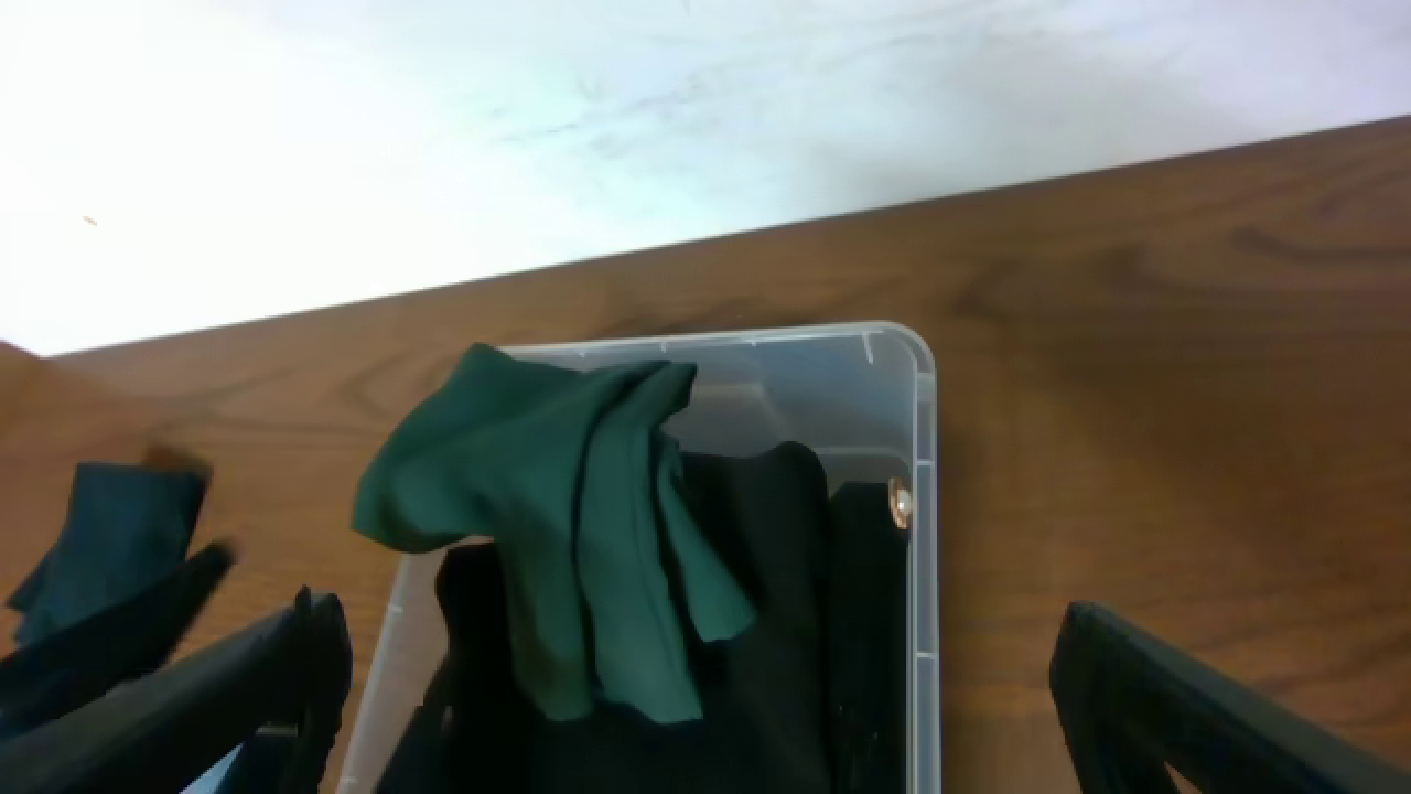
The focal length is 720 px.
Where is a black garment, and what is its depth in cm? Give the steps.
Position in the image: (865, 607)
Opposite edges: (830, 638), (905, 638)
Apparent size = 905 − 830 = 75 px
Actual size ≈ 3.2 cm
Distance = focal length × actual size / apparent size = 720 × 3.2 / 75 = 30.7 cm
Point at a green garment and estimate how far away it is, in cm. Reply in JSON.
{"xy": [532, 459], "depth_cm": 34.6}
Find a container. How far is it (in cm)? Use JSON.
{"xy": [825, 387], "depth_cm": 39.6}
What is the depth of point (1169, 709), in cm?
7.3
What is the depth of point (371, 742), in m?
0.35
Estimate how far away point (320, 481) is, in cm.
61.5
